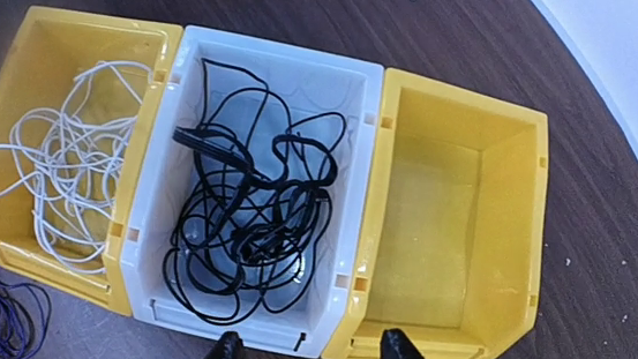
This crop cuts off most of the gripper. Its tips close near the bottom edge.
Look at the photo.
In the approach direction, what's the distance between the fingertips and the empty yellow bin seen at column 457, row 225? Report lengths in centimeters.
~17.2 cm
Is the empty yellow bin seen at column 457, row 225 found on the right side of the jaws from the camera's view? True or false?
true
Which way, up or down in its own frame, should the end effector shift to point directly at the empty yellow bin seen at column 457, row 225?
down
